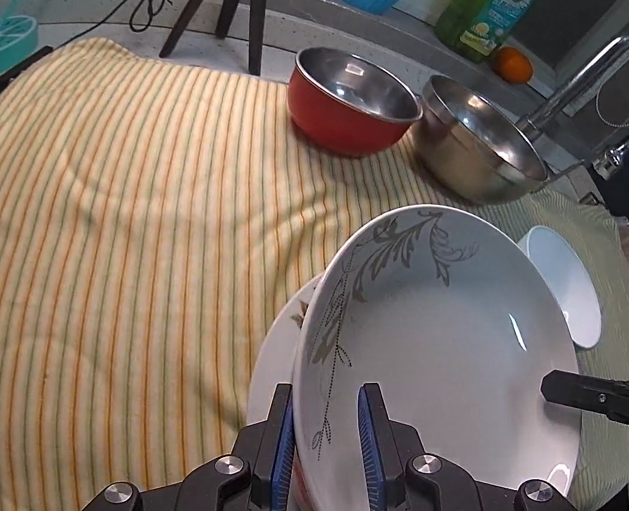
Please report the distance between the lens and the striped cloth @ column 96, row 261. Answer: about 17.6 cm
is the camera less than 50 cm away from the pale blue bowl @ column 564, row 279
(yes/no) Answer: yes
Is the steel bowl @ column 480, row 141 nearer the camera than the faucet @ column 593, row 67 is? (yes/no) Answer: yes
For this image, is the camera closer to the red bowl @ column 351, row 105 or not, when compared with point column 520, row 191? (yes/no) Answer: yes
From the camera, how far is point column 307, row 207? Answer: about 24.6 cm
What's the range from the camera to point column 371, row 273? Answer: about 15.4 cm
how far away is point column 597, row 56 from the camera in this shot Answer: about 28.7 cm
